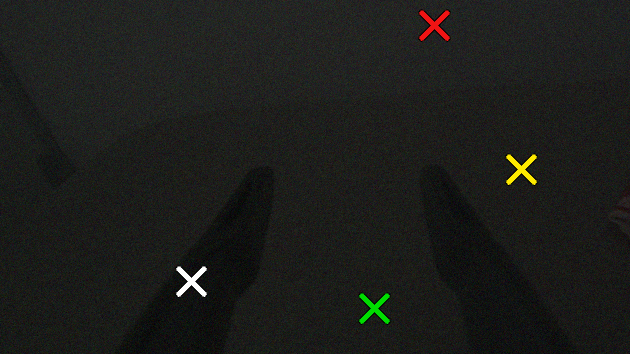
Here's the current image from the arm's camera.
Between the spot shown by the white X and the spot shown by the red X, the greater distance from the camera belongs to the spot shown by the red X.
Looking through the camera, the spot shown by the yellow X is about 26.8 cm away.
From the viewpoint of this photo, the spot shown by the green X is 20.9 cm away.
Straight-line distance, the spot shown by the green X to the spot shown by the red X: 46.8 cm.
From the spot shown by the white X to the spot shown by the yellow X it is 26.6 cm.
